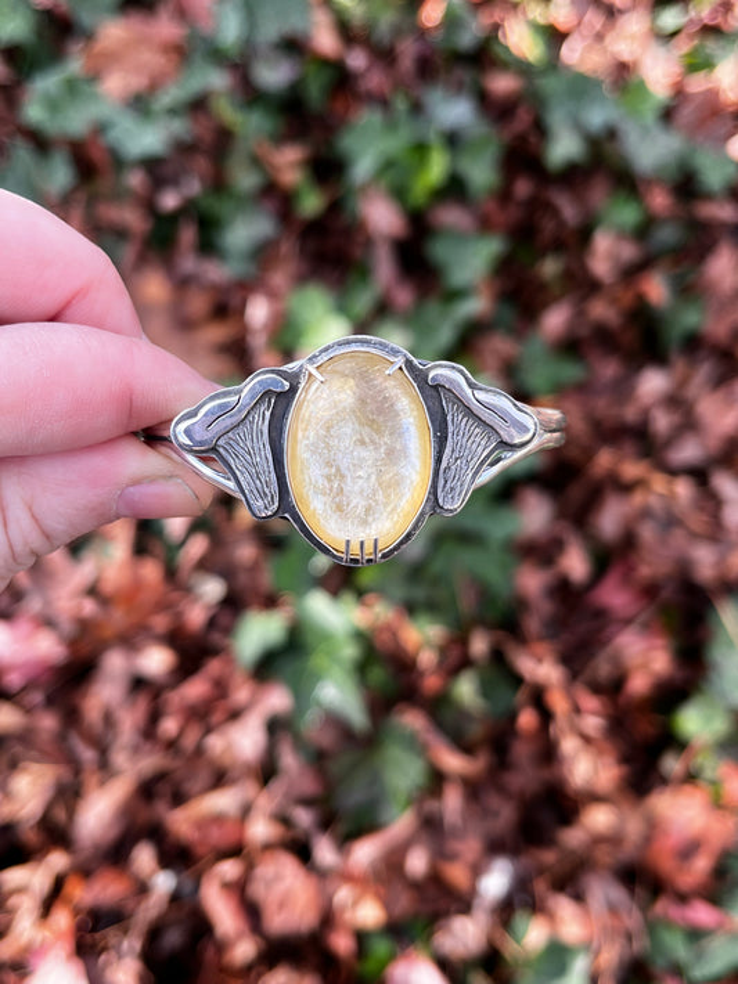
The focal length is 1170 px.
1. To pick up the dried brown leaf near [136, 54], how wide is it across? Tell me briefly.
About 5.2 centimeters, judging by the image.
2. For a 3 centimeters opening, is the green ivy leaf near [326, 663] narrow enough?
no
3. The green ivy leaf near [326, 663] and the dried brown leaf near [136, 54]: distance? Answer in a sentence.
The distance is about 31.7 centimeters.
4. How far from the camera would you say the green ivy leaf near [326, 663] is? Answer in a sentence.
The green ivy leaf near [326, 663] sits about 57.8 centimeters away.
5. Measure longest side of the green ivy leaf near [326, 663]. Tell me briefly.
Roughly 6.3 centimeters.
